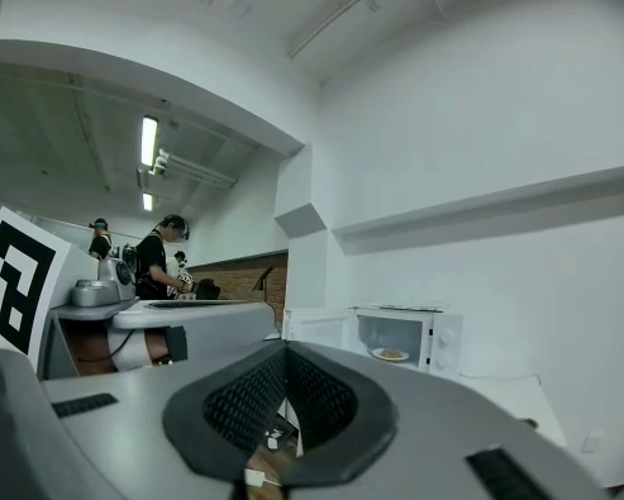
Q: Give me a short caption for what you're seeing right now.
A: Gripper facing an open microwave, people nearby
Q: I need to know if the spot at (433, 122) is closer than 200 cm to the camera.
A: Yes.
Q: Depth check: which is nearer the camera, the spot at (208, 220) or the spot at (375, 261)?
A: spot at (375, 261)
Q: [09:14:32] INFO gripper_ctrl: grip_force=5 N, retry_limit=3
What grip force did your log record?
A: 5 N
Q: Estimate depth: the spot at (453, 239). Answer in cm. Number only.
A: 88
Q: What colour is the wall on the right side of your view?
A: White
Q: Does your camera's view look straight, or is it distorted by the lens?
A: It's distorted by a wide-angle lens, so straight edges look curved.
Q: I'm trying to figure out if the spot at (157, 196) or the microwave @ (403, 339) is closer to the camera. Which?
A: microwave @ (403, 339)
